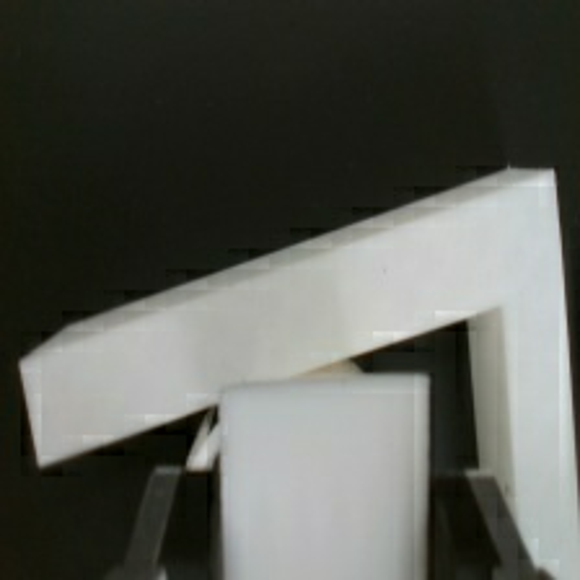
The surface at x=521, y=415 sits 13.2 centimetres from the camera.
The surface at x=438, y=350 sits 16.1 centimetres from the camera.
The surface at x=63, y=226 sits 15.5 centimetres from the camera.
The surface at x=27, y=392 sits 13.0 centimetres from the camera.
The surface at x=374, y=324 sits 12.9 centimetres from the camera.
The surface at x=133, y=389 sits 13.1 centimetres from the camera.
